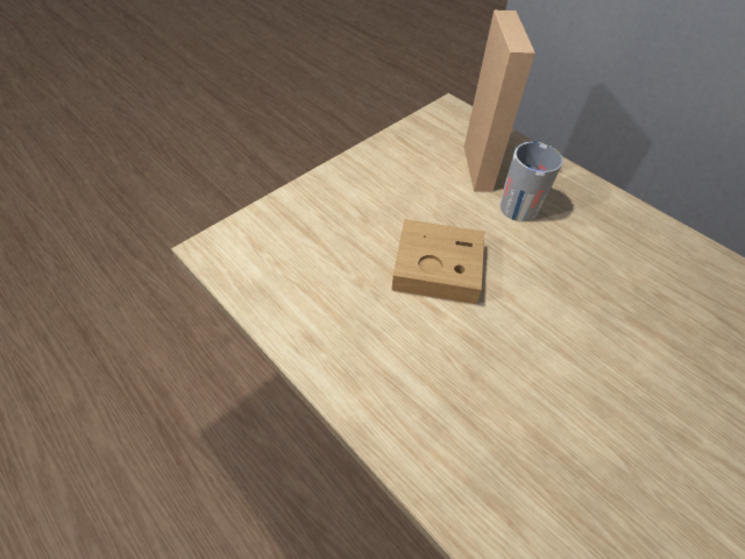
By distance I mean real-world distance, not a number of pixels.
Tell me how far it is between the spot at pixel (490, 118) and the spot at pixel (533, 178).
0.106 metres

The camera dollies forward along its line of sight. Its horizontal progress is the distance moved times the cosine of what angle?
53°

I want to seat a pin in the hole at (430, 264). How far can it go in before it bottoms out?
0.007 metres

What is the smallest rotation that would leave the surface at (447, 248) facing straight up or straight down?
0°

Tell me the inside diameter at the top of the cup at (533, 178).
0.063 metres

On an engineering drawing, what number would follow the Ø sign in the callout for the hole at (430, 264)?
0.033 metres

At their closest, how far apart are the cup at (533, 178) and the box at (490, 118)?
0.018 metres

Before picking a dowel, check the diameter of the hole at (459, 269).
0.015 metres

